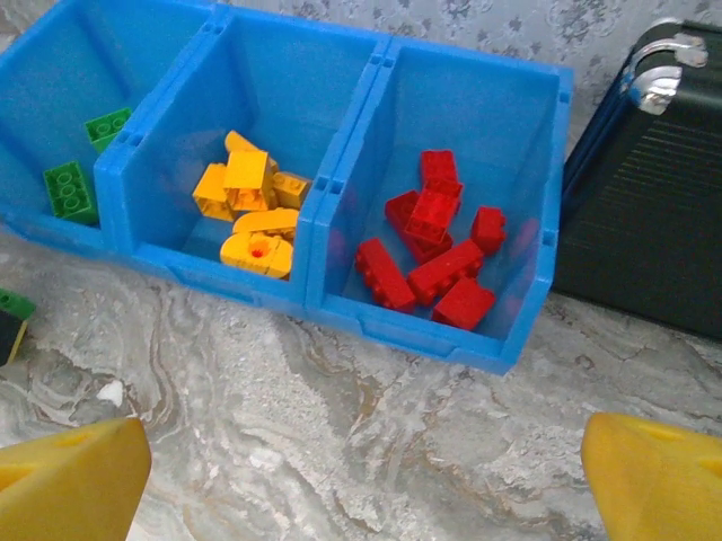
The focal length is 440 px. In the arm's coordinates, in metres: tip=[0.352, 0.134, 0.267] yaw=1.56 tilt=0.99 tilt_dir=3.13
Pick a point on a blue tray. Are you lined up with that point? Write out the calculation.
Blue tray: pixel (474, 62)
Where the gripper would land if lowered straight down: (367, 507)
Error right in the image ≈ 0.095 m
Error up in the image ≈ 0.313 m
Image right, in the arm's axes = (cos(yaw), sin(yaw)) = (cos(1.56), sin(1.56)) = (0.011, 1.000)
Image up, in the arm's axes = (-sin(yaw), cos(yaw)) = (-1.000, 0.011)
Move = error right * image right + error up * image up = 0.095 * (0.011, 1.000) + 0.313 * (-1.000, 0.011) = (-0.312, 0.098) m
New position = tip + move = (0.352, 0.134) + (-0.312, 0.098) = (0.040, 0.232) m
Length of the move = sqrt((-0.312)^2 + 0.098^2) = 0.327 m
Lined up (within 0.02 m)? 0.327 >= 0.02, so no
